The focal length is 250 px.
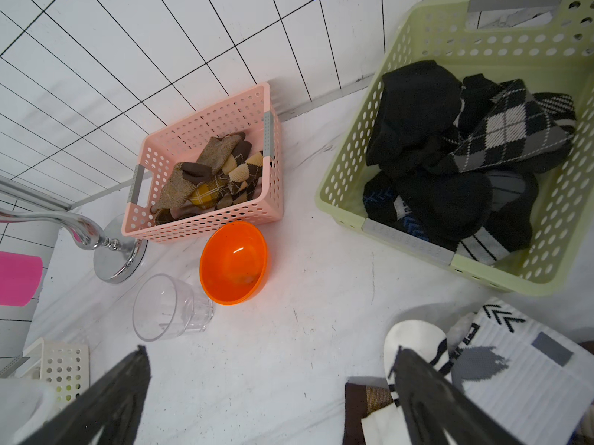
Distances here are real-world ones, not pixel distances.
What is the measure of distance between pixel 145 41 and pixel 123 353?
0.499 m

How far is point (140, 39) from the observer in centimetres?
35.7

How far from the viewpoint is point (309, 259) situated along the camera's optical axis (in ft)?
1.200

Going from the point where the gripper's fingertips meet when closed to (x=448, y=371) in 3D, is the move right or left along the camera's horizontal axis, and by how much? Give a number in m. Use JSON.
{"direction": "right", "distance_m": 0.145}

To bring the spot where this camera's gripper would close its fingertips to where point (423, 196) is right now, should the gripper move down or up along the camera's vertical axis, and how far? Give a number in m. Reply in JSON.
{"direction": "up", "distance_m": 0.077}

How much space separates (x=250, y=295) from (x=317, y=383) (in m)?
0.128

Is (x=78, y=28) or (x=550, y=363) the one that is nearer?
(x=550, y=363)

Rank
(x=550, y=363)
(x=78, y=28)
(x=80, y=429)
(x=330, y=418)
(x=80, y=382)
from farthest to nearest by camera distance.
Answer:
(x=80, y=382)
(x=78, y=28)
(x=330, y=418)
(x=550, y=363)
(x=80, y=429)

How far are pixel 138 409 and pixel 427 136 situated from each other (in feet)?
1.057

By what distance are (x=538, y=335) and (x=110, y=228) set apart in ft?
2.297

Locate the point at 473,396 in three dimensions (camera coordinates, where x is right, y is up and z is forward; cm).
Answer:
(14.9, -13.8, 23.0)

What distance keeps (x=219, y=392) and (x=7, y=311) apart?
668 mm

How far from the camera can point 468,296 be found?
0.290 m

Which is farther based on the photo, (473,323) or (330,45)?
(330,45)

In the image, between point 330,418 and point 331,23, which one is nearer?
point 330,418

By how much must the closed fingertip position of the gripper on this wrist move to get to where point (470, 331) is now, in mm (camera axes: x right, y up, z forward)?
(169, -44, 155)

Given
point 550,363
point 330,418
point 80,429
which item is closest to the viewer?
point 80,429

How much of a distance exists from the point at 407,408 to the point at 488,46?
420mm

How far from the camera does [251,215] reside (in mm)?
368

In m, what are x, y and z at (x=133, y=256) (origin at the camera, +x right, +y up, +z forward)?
(-0.338, -0.065, 0.478)

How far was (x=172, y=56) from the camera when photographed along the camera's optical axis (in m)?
0.385

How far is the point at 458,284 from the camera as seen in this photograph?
297 mm

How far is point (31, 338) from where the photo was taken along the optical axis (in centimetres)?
53.8

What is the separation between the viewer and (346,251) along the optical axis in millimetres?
351

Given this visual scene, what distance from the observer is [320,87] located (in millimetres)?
461

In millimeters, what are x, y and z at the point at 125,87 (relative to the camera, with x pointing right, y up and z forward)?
(-311, 228, 418)

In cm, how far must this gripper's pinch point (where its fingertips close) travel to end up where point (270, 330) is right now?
27.1
